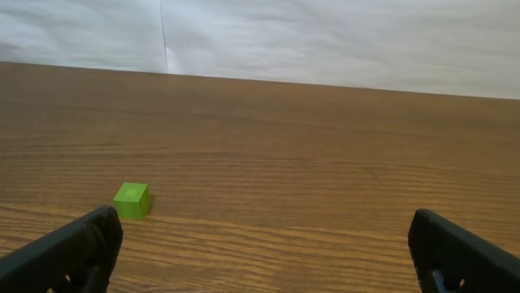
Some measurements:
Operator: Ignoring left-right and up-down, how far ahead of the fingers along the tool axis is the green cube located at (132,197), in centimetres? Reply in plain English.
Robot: The green cube located at (132,197) lies ahead of the gripper tips, along the gripper axis, by 16.1 cm.
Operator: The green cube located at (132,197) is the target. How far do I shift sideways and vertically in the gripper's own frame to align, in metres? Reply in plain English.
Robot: To center the green cube located at (132,197) on the tool axis, the gripper moves 0.140 m left and 0.129 m down.
